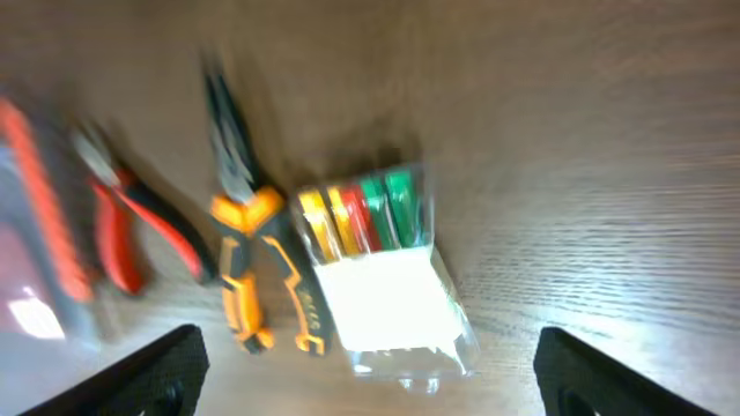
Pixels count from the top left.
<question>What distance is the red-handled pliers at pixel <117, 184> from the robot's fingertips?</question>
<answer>Distance is 190 millimeters.</answer>
